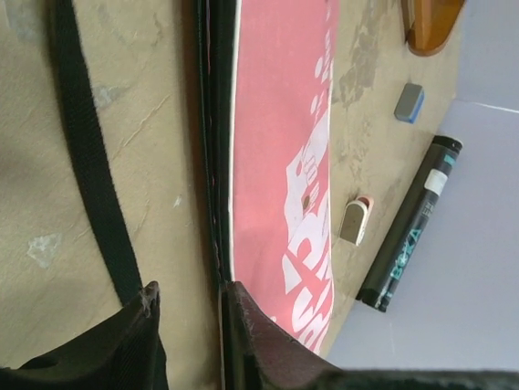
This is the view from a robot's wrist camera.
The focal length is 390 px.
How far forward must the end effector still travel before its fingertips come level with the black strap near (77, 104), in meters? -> 0.062 m
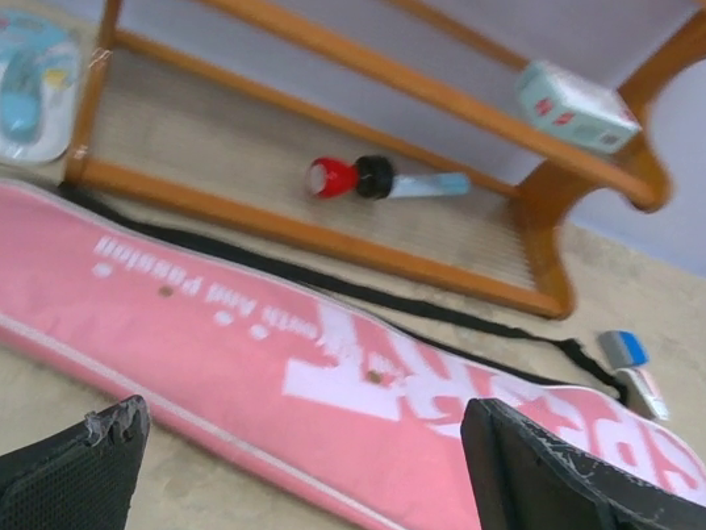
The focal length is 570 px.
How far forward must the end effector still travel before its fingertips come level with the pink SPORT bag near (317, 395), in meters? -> 0.123 m
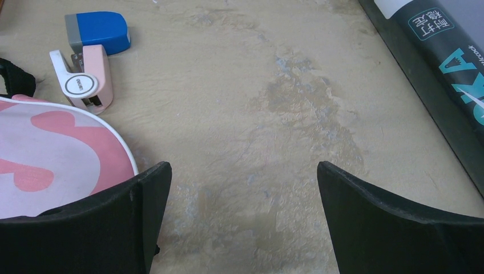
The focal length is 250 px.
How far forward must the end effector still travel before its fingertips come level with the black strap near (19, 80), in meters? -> 0.080 m
